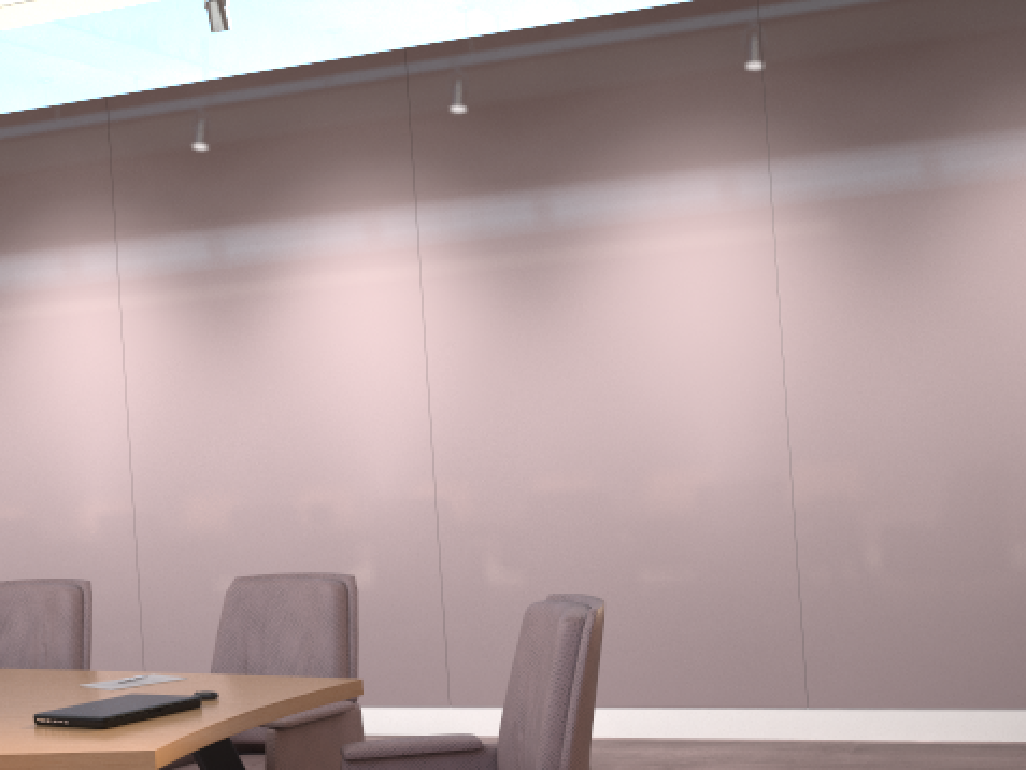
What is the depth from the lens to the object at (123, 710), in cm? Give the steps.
Opposite edges: (46, 725), (200, 692)
Actual size across the line of sight: about 35.9 cm
Size in pixels = sqrt((200 - 46)^2 + (725 - 692)^2) = 157 px
Focal length: about 1910 px
Distance from the camera = focal length * actual size / size in pixels = 1910 * 35.9 / 157 = 436.7 cm
